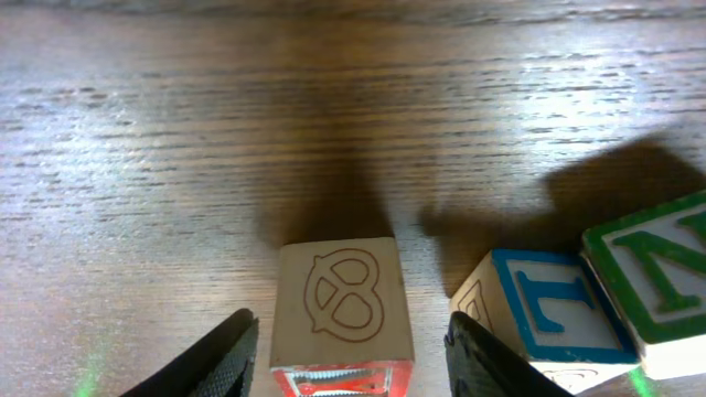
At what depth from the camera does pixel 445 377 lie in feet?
0.573

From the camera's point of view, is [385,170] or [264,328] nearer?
[385,170]

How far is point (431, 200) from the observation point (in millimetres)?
82

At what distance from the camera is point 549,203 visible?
84 mm

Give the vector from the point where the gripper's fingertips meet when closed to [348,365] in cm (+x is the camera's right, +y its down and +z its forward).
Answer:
(0.0, -0.1, -2.3)

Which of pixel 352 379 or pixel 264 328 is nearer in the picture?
pixel 352 379

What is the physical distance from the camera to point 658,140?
72 millimetres

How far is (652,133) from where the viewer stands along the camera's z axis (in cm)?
7.0

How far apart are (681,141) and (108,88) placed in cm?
10.9

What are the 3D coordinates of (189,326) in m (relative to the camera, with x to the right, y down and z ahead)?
(-0.057, 0.046, 0.126)

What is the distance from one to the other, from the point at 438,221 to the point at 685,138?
5.2cm

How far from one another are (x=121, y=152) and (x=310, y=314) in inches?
2.00

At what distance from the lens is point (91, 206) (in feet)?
0.263

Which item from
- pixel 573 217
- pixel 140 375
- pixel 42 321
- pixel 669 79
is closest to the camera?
pixel 669 79

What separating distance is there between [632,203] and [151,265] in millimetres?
124

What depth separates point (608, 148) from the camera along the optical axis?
0.238 feet

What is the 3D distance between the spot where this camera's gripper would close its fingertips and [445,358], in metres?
0.083

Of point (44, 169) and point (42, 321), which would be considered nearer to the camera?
point (44, 169)

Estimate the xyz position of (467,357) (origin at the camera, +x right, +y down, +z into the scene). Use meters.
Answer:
(0.026, 0.035, 0.078)

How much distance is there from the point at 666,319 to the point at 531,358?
1.11 inches

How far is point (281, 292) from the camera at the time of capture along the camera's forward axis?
8.3 centimetres

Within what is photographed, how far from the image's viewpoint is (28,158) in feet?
0.229

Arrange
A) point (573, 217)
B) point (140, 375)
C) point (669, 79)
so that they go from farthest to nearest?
point (140, 375) > point (573, 217) > point (669, 79)

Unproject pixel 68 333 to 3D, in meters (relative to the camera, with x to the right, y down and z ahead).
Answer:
(-0.100, 0.049, 0.127)

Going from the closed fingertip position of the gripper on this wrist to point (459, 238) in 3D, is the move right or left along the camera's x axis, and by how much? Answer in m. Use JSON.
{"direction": "right", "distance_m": 0.029}

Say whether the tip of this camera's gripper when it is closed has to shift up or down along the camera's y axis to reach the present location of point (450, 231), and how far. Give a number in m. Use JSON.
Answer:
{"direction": "up", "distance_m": 0.026}
